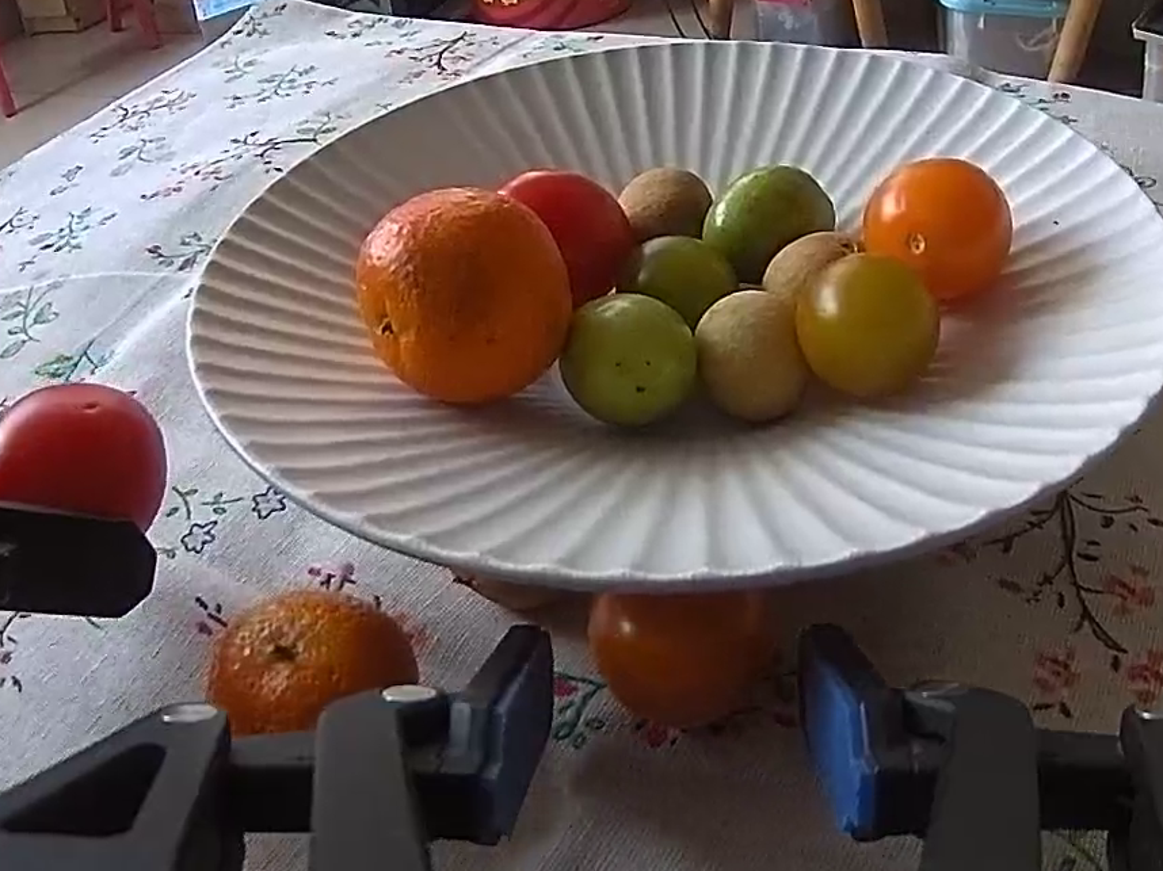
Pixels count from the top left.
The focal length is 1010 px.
The position of the small orange tomato at <941, 213>, relative to the kiwi at <663, 201> in the camera's left/right, up/down and forward/back directions, is 2in to the right, 0in down and 2in back.
The kiwi, compared to the white ribbed plate at <1047, 366>, appears on the left side in the image.
The vertical direction in the picture that takes the kiwi to the white ribbed plate at <1047, 366> is down.
